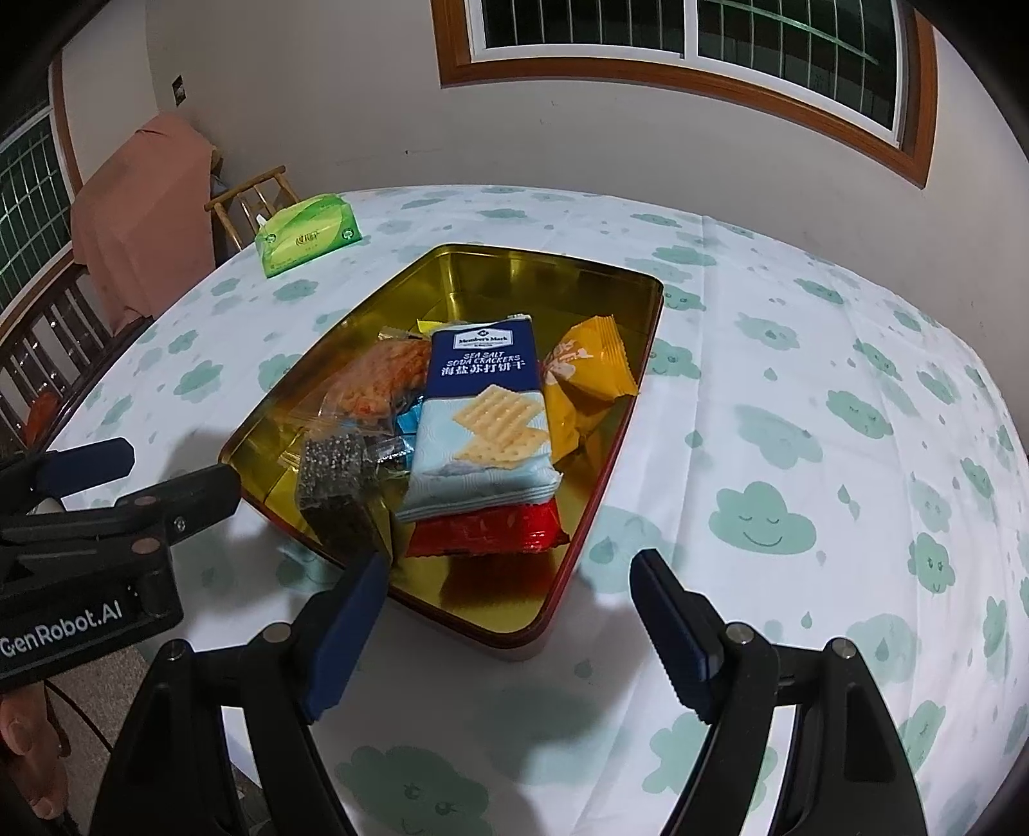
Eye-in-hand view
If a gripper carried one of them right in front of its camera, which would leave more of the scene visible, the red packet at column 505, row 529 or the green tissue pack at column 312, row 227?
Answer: the red packet
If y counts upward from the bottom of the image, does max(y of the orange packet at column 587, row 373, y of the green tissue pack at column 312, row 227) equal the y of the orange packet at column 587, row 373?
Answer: no
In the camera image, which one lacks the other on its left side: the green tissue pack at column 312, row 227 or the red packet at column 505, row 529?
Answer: the green tissue pack
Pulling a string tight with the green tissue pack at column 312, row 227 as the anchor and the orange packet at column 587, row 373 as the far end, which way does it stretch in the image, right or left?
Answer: right
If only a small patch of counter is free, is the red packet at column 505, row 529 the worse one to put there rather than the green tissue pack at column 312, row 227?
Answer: no
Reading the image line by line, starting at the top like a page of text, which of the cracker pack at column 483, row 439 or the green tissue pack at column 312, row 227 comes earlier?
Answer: the green tissue pack
